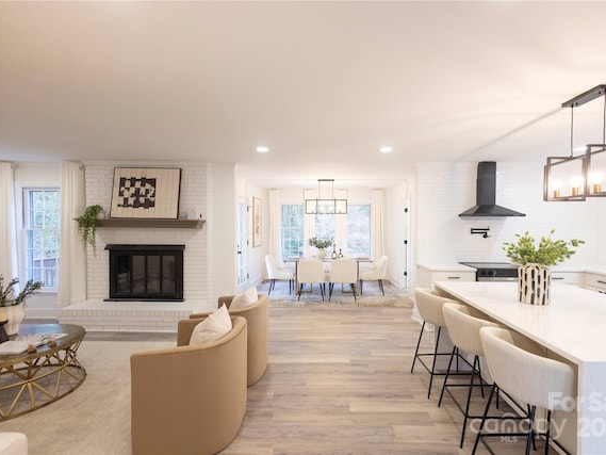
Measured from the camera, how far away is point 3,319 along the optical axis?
2879 mm

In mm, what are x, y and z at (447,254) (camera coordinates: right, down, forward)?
(2398, 436, 4798)

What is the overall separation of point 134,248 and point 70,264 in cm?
97

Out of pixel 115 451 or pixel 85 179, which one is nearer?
pixel 115 451

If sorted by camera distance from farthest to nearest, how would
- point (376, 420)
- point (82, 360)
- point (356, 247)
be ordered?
point (356, 247) → point (82, 360) → point (376, 420)

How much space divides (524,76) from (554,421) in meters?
2.38

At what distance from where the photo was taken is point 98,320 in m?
4.62

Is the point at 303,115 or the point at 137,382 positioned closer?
the point at 137,382

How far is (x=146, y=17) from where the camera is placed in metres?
1.49

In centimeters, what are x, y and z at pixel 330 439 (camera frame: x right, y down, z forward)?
(21, 154, 216)

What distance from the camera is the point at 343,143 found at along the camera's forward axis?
3.64 meters

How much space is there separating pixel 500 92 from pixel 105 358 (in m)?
4.77

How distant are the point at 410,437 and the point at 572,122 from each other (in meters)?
2.99

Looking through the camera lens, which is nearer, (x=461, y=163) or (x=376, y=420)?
(x=376, y=420)

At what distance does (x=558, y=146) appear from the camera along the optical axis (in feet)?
12.0

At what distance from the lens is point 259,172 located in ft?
19.6

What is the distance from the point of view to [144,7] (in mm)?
1430

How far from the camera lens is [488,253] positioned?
4.74 m

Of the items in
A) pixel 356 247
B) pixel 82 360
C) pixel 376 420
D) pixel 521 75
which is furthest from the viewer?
pixel 356 247

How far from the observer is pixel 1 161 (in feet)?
16.8

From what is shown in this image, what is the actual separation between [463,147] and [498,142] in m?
0.40

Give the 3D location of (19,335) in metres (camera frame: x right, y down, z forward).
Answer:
(-2.77, 1.06, 3.08)

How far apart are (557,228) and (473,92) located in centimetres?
394
